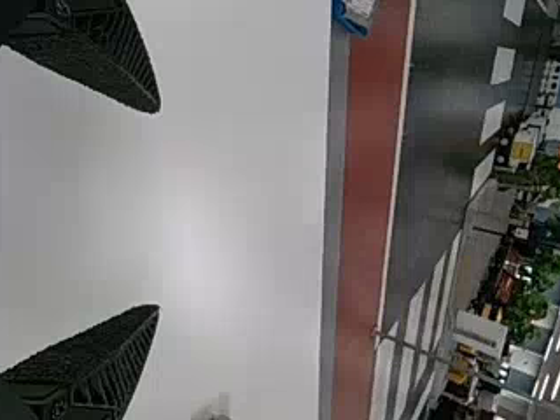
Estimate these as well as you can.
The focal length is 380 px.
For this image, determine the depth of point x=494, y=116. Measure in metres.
Point x=494, y=116 sits about 6.397 m away.
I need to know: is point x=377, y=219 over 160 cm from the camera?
Yes
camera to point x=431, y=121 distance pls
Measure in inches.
About 141.2 in.
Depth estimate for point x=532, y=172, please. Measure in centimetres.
It's 771.2 cm away.
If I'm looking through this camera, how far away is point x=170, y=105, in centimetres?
Roughly 30.7 cm.
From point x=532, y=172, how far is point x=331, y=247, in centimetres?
My estimate is 741.1 cm.
